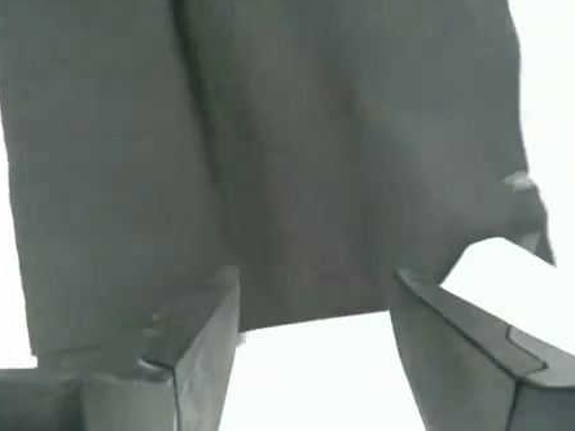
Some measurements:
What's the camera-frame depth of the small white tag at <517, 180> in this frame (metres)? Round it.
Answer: around 0.15m
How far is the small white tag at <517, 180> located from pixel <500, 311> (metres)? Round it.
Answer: around 0.05m
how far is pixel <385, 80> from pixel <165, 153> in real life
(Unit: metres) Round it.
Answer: around 0.08m
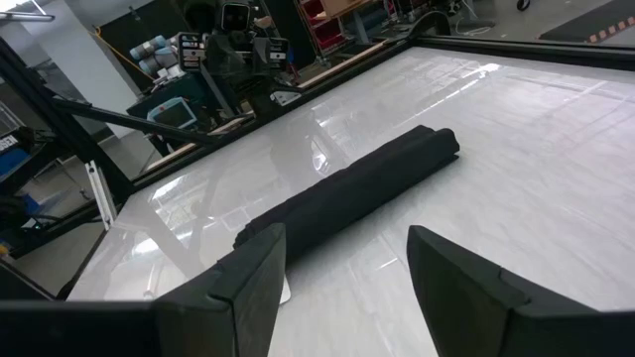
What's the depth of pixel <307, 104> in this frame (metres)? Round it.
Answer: around 0.72m
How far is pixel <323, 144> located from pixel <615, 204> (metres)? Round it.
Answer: around 0.36m
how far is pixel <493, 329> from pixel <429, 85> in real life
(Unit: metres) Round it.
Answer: around 0.53m
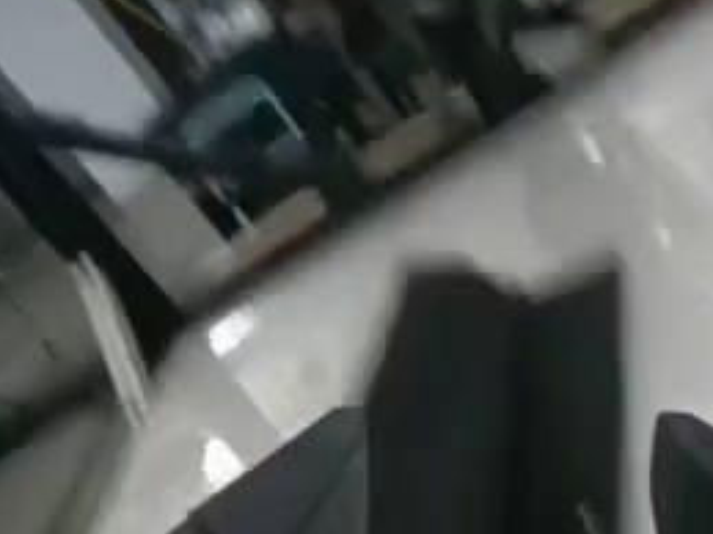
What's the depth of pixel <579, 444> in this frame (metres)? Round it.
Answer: around 0.35m
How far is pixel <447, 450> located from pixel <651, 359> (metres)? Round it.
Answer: around 0.10m
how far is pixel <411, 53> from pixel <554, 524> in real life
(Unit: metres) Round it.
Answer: around 0.33m
